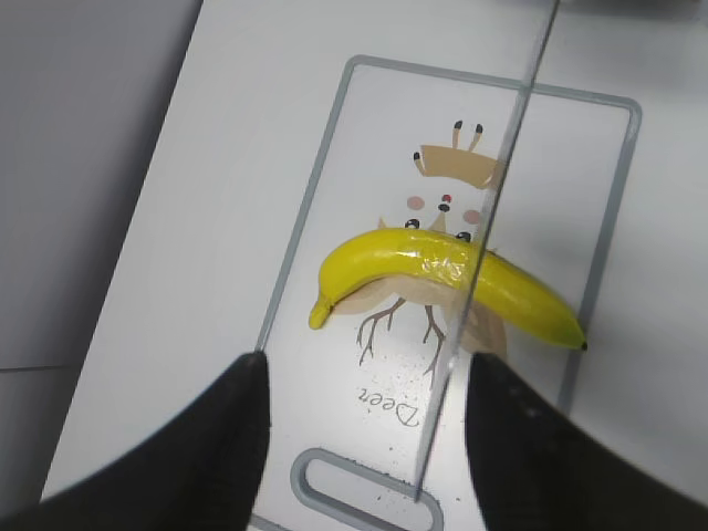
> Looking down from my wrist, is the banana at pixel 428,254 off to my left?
no
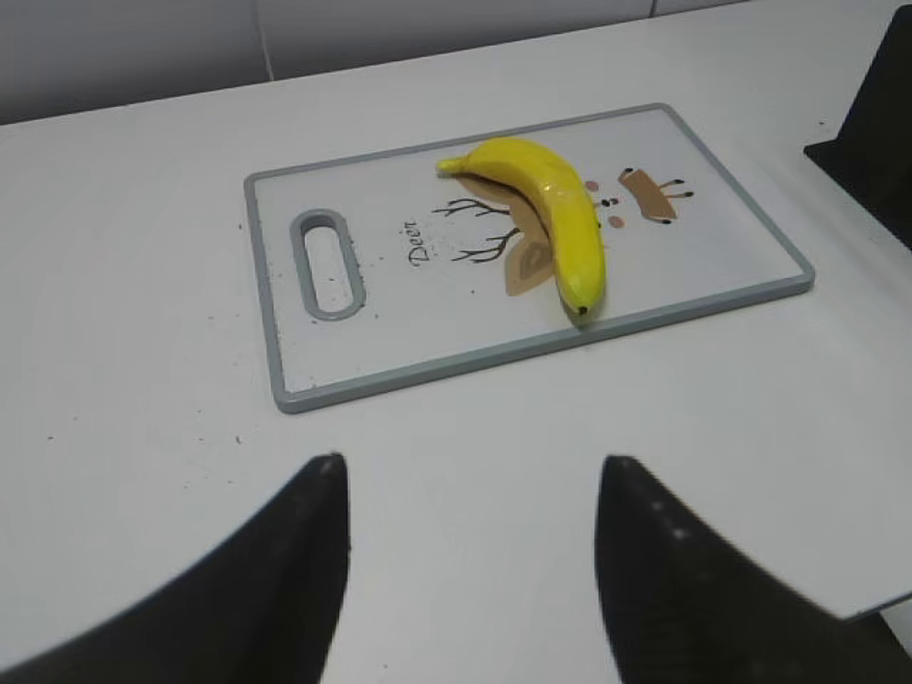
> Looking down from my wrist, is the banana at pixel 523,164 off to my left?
no
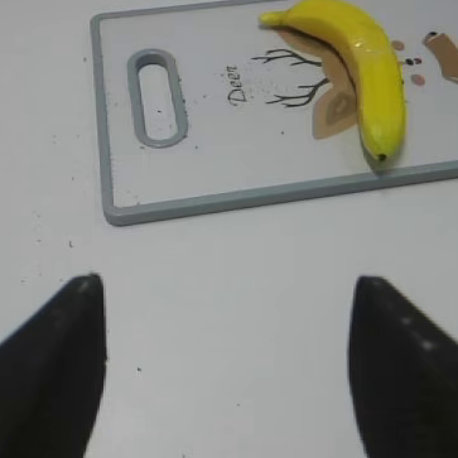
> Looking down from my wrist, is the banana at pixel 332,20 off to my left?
no
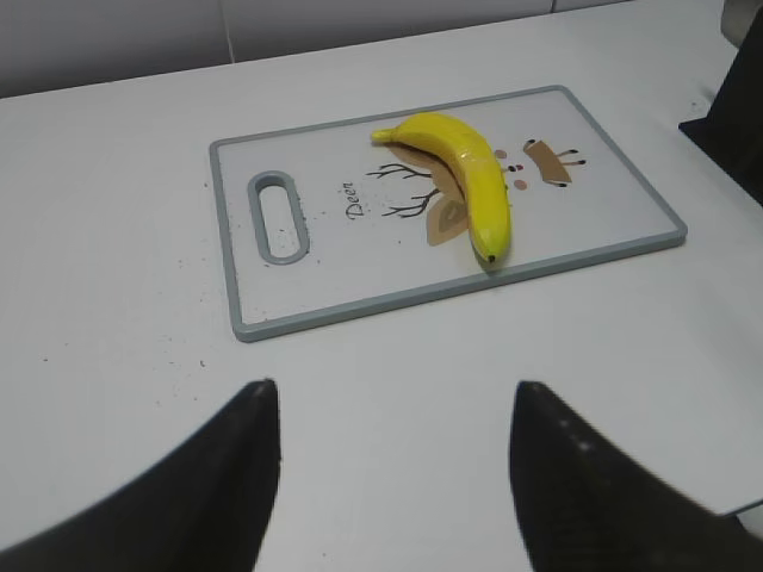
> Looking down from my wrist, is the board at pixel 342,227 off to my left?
yes
